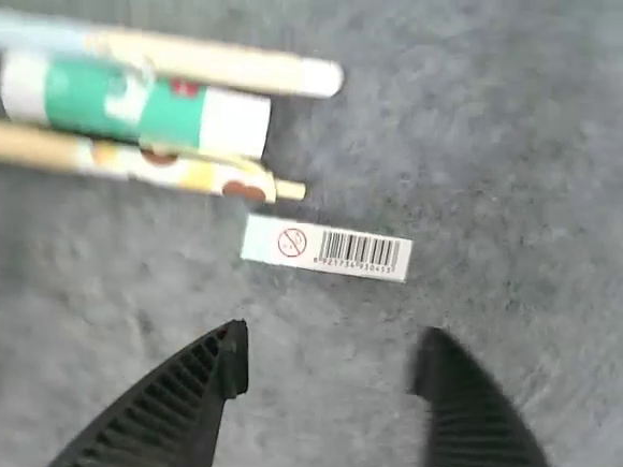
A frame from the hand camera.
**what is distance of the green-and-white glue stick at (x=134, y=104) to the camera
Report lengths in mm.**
Roughly 155 mm.

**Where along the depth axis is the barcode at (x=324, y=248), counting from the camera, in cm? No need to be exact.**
Roughly 17 cm.

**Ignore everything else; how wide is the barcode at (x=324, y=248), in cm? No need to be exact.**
Roughly 1 cm.

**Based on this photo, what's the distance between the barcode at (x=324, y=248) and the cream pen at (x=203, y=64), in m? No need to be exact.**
Roughly 0.08 m.

